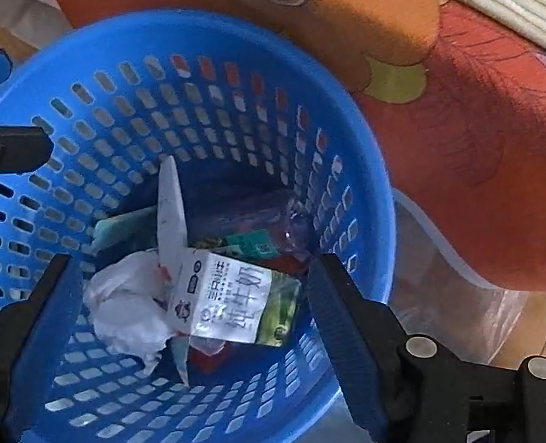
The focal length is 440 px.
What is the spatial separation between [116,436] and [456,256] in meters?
0.257

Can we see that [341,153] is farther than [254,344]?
No

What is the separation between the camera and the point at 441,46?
15.1cm

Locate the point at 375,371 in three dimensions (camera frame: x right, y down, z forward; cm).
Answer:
(2.0, 2.9, 7.9)

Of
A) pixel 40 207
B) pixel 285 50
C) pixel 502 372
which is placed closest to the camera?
pixel 502 372

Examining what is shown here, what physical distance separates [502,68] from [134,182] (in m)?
0.322

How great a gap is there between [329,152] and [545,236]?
13.3cm

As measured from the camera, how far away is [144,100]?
29.0cm

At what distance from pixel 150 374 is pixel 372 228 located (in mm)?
252

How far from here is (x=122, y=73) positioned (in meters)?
0.257

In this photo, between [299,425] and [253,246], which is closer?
[299,425]

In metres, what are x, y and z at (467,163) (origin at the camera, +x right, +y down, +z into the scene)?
(0.099, -0.025, 0.204)

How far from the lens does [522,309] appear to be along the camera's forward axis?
1.333 feet

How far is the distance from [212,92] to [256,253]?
136 mm

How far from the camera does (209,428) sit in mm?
216

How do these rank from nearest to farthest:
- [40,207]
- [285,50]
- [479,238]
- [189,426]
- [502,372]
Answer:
[502,372] < [285,50] < [189,426] < [479,238] < [40,207]

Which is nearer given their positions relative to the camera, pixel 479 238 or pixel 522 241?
pixel 522 241

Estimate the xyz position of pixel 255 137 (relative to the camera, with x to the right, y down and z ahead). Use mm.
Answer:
(-13, -63, 326)

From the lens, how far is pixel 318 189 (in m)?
0.303

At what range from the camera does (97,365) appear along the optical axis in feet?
0.988

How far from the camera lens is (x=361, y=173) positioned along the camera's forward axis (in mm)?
195

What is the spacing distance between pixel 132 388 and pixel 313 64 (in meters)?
0.255

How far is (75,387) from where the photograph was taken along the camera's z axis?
9.79 inches
